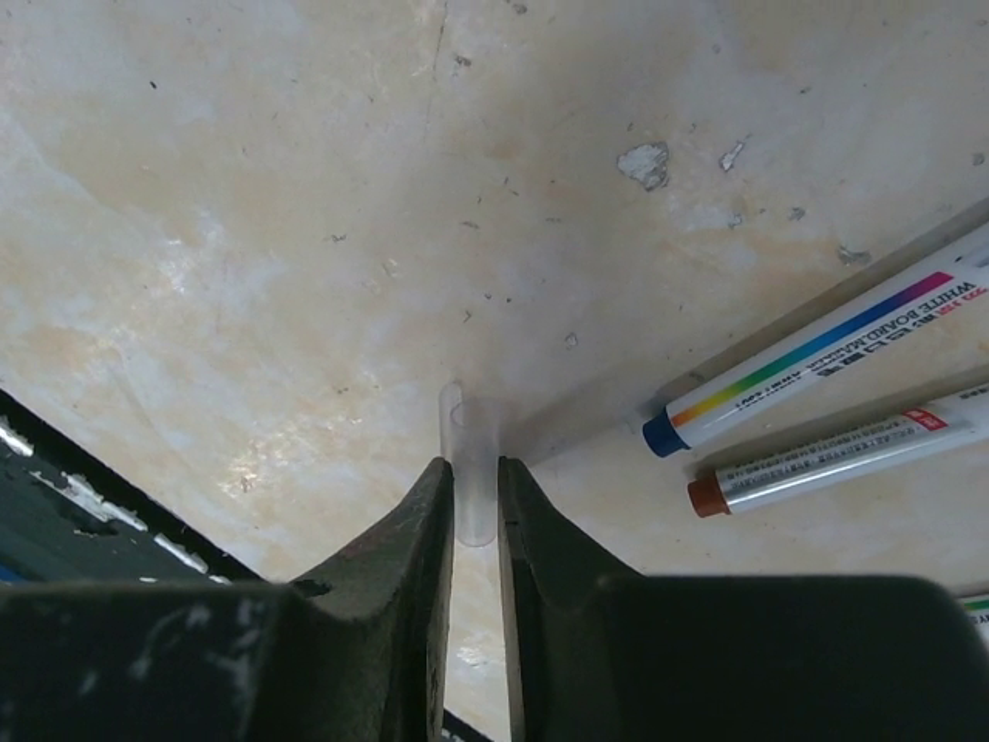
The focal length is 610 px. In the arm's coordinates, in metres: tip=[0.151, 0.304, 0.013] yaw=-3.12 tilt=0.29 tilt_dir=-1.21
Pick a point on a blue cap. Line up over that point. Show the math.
Blue cap: pixel (660, 436)
Where the gripper would land: (480, 451)
Gap right in the picture ≈ 0.040 m
Gap up in the picture ≈ 0.016 m
Picture right, in the arm's axes = (cos(yaw), sin(yaw)) = (cos(-3.12), sin(-3.12)) = (-1.000, -0.022)
Picture up, in the arm's axes = (-sin(yaw), cos(yaw)) = (0.022, -1.000)
Move = gap right · picture right + gap up · picture up = 0.040 · (-1.000, -0.022) + 0.016 · (0.022, -1.000) = (-0.040, -0.017) m
New position = tip + move = (0.151, 0.304) + (-0.040, -0.017) = (0.111, 0.287) m
Length of the move = √((-0.040)² + (-0.017)²) = 0.043 m
Lined up already (within 0.02 m)? 0.043 ≥ 0.02, so no
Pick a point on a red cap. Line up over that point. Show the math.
Red cap: pixel (705, 493)
Where the gripper would land: (480, 451)
Gap right in the picture ≈ 0.054 m
Gap up in the picture ≈ -0.001 m
Picture right, in the arm's axes = (cos(yaw), sin(yaw)) = (cos(-3.12), sin(-3.12)) = (-1.000, -0.022)
Picture up, in the arm's axes = (-sin(yaw), cos(yaw)) = (0.022, -1.000)
Move = gap right · picture right + gap up · picture up = 0.054 · (-1.000, -0.022) + (-0.001) · (0.022, -1.000) = (-0.054, 0.000) m
New position = tip + move = (0.151, 0.304) + (-0.054, 0.000) = (0.097, 0.304) m
Length of the move = √((-0.054)² + 0.000²) = 0.054 m
Lined up already (within 0.02 m)? 0.054 ≥ 0.02, so no
